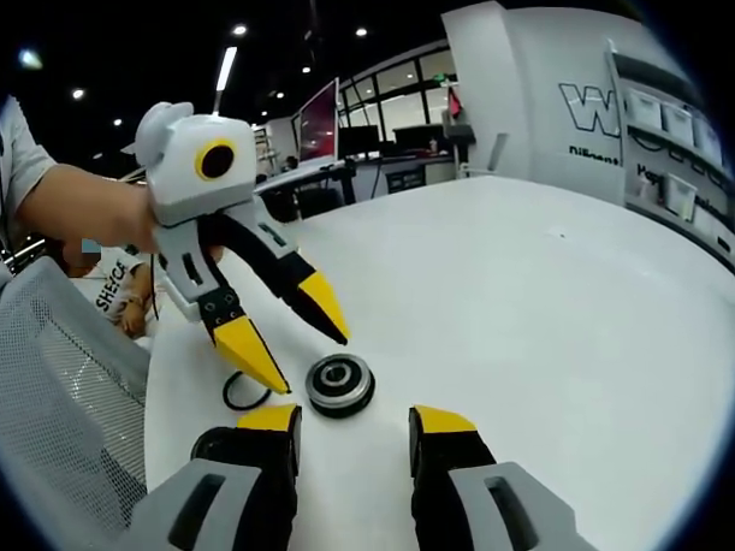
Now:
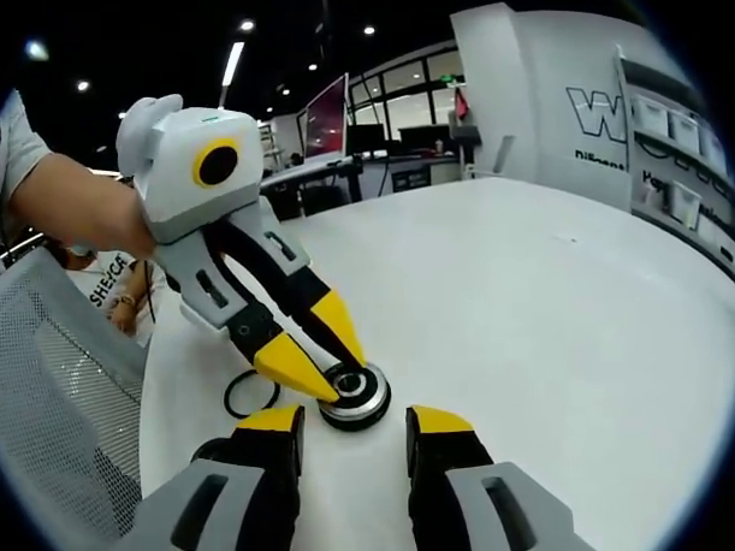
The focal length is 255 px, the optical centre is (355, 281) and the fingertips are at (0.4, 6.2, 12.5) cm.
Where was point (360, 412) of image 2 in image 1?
[346, 400]
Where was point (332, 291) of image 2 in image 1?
[318, 273]
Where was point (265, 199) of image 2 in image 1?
[259, 198]
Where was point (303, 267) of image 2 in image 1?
[292, 252]
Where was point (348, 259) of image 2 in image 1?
[341, 259]
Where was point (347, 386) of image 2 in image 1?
[333, 377]
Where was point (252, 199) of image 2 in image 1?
[246, 197]
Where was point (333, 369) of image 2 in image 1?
[322, 362]
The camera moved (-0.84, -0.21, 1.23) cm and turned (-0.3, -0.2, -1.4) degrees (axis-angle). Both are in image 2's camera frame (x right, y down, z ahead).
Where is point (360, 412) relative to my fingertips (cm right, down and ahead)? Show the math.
Match in image 1: (346, 400)
Lens distortion: too large to triangulate
Depth by eye ~ 12.0 cm
Right of the camera ~ 0.3 cm
Down from the camera ~ 6.8 cm
From the fingertips = (right, down, depth) - fingertips = (0.3, 6.8, 12.0) - (0.4, 6.2, 12.5) = (-0.1, 0.6, -0.5) cm
Would the fingertips close on that exact spot? yes
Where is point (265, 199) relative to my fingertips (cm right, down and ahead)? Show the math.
Match in image 1: (259, 198)
Lens distortion: small
Without the rotation = (259, 198) rotated by (0.3, 0.2, 1.4) degrees = (262, 194)
Disparity in y = 194 - 199 = -5 px, too small to triangulate
Depth by eye ~ 16.3 cm
Right of the camera ~ -6.2 cm
Down from the camera ~ -5.7 cm
From the fingertips = (right, down, depth) - fingertips = (-6.2, -5.7, 16.3) - (0.4, 6.2, 12.5) = (-6.6, -11.9, 3.8) cm
Would the fingertips close on that exact spot? no
